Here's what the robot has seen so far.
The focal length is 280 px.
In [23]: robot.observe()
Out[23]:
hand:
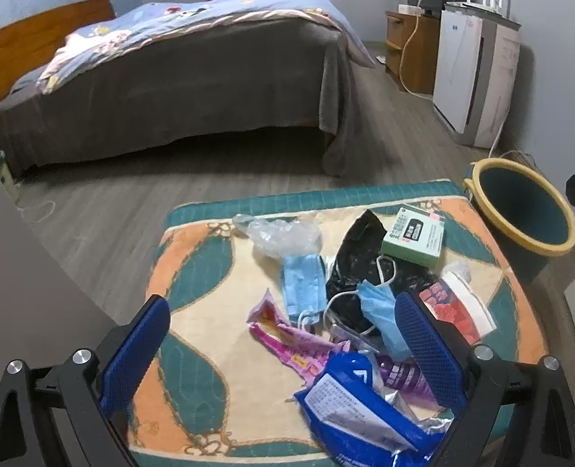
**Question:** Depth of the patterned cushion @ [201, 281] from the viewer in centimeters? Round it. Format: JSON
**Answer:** {"estimate_cm": 36}

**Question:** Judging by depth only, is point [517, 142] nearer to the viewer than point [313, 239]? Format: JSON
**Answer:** {"estimate": false}

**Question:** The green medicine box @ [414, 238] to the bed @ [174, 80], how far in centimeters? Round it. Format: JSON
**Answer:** {"estimate_cm": 85}

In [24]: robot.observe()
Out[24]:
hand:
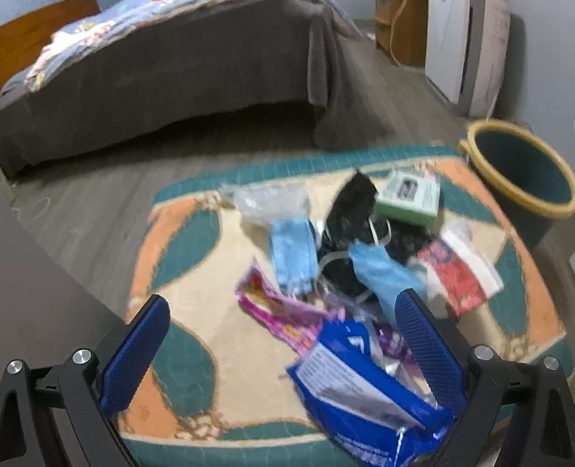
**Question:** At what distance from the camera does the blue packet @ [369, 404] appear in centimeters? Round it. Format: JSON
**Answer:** {"estimate_cm": 17}

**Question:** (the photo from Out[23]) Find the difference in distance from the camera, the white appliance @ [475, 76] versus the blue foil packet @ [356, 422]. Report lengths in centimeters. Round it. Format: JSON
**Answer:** {"estimate_cm": 60}

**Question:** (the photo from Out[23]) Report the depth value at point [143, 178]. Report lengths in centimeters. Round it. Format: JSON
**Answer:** {"estimate_cm": 96}

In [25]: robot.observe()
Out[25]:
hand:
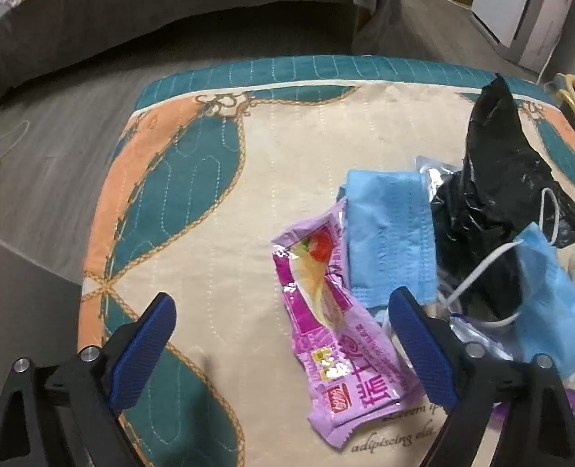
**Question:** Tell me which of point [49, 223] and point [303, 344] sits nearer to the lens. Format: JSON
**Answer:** {"estimate": "point [303, 344]"}

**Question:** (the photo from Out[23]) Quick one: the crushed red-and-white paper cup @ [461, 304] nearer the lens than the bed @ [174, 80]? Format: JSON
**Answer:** {"estimate": true}

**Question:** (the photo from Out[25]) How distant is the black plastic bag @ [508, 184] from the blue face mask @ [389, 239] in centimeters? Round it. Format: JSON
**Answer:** {"estimate_cm": 8}

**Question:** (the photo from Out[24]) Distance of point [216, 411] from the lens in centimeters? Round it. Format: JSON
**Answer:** {"estimate_cm": 22}

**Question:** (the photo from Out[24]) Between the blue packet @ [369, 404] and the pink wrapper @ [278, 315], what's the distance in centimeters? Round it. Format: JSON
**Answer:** {"estimate_cm": 13}

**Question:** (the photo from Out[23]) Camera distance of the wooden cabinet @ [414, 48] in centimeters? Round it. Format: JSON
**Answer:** {"estimate_cm": 125}

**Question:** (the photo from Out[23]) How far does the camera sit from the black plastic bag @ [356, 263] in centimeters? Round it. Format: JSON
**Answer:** {"estimate_cm": 32}

